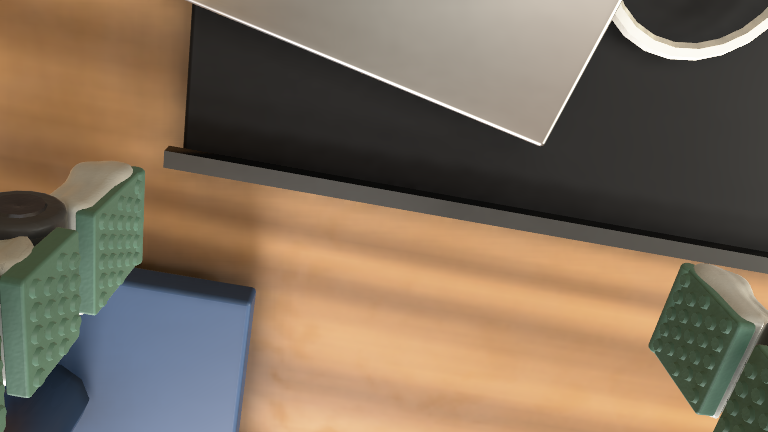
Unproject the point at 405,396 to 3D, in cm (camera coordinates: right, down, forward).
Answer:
(1.0, 8.8, 33.1)

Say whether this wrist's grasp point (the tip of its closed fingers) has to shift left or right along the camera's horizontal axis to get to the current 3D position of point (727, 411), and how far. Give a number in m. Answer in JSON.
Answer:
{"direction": "right", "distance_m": 0.057}

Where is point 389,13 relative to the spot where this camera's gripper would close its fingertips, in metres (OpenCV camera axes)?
(-0.004, -0.076, 0.075)

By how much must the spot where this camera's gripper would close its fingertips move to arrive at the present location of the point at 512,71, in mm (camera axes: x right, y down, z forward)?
(38, -59, 82)

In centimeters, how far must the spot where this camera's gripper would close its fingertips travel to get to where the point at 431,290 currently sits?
15.8

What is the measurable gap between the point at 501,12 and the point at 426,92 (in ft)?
0.118

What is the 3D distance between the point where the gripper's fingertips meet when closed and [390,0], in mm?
108

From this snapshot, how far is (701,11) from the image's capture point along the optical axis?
0.241 metres

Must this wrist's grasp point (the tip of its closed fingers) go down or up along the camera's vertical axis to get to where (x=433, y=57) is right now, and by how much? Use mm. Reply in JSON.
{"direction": "up", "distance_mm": 63}

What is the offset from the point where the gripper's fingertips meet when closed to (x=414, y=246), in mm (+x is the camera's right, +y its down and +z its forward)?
(7, 4, 147)

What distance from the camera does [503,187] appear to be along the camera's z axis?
10.66 inches

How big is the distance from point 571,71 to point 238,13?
11.3 centimetres

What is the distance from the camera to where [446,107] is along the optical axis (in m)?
0.238

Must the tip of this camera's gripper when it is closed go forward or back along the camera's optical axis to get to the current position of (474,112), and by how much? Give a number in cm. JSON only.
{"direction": "forward", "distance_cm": 8.8}

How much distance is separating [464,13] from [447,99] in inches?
1.15

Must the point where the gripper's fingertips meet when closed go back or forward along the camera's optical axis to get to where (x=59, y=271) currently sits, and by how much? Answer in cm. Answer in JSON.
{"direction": "back", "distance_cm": 4.0}

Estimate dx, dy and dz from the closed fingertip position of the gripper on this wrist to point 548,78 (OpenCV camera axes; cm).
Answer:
(5.0, -5.6, 8.3)

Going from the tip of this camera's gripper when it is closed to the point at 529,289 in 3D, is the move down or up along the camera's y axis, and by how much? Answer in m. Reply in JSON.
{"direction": "down", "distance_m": 0.023}

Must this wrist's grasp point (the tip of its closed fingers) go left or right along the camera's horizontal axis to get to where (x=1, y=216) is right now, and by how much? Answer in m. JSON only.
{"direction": "left", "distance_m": 0.069}

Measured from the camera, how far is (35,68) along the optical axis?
266 millimetres
